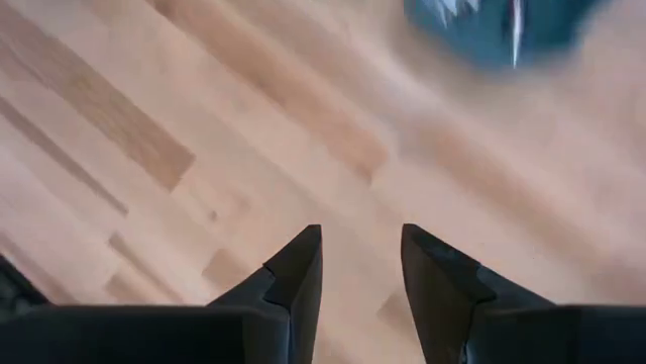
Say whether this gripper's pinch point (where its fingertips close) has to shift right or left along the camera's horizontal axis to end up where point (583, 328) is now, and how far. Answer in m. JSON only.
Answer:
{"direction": "right", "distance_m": 0.018}

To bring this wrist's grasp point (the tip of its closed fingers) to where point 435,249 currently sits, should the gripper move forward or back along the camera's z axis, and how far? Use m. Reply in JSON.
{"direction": "back", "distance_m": 0.024}

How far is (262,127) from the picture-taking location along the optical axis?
311 mm

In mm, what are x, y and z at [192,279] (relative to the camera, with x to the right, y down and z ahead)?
(-135, 96, 330)

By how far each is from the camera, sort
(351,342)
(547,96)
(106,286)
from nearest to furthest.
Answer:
(547,96) < (351,342) < (106,286)

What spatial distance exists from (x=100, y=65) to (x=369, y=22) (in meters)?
0.28

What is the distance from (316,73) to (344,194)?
11.5 cm

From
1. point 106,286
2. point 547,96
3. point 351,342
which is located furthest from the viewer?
point 106,286

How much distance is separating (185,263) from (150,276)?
0.138 feet

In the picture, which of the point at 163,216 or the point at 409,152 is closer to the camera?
the point at 409,152

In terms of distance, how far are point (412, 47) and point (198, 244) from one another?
10.85 inches

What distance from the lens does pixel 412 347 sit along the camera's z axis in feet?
0.99

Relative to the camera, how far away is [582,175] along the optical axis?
0.27m

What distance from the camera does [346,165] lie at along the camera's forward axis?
0.989 feet

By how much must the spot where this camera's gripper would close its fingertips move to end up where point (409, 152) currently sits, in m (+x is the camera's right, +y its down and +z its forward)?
(0.064, -0.047, 0.184)

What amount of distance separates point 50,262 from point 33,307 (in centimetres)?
5.3

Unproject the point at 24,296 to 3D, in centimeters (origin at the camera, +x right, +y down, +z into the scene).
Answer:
(-33.0, 12.3, 35.6)

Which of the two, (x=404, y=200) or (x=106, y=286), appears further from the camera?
(x=106, y=286)

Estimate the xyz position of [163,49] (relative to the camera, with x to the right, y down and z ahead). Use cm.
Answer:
(-16.1, -13.4, 32.2)

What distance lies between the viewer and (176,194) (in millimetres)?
328

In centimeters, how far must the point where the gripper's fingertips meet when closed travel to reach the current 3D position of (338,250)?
20.2

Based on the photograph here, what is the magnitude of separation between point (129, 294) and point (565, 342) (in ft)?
1.29

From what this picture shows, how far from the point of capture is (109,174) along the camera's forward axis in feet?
1.11

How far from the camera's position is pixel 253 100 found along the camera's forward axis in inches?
12.26

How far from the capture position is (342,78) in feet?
0.98

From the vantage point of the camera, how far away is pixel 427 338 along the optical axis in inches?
3.27

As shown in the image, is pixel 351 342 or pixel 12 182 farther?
pixel 12 182
